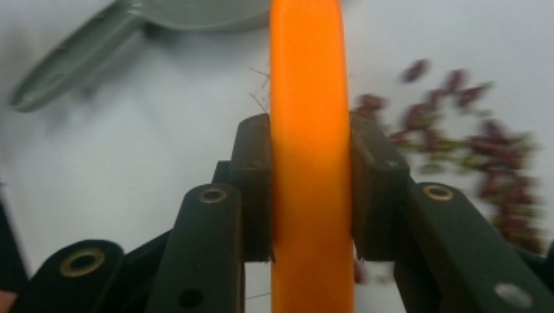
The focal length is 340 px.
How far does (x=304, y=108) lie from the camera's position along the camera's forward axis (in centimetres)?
8.0

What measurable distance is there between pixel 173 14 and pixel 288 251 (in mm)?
224

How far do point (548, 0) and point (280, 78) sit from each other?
0.21 meters

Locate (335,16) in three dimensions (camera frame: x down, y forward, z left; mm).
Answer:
(-35, 83, -15)

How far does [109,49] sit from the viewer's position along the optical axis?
229 millimetres

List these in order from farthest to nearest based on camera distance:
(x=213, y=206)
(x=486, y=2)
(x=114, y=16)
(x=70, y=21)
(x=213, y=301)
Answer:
(x=70, y=21), (x=114, y=16), (x=486, y=2), (x=213, y=206), (x=213, y=301)

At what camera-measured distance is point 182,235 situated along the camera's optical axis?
0.200 feet

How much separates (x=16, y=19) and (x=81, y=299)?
361 millimetres

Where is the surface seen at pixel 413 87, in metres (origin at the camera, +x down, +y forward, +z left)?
(-0.040, 0.196, -0.080)

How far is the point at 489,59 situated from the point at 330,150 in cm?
16.2

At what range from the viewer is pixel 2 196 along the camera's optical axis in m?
0.25

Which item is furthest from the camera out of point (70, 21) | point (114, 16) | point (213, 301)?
point (70, 21)

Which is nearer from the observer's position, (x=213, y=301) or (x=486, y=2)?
(x=213, y=301)

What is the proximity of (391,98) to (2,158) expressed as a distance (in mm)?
286

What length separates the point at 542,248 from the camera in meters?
0.16

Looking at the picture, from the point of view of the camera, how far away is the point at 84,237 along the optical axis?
0.22 meters

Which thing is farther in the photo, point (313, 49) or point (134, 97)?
point (134, 97)

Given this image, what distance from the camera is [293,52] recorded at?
81 millimetres

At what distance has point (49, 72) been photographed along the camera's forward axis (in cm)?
22.8

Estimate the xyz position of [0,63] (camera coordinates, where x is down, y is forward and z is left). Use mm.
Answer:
(-82, 293, 241)

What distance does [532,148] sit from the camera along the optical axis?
0.17 metres

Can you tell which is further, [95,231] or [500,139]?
[95,231]

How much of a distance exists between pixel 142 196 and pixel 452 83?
200mm
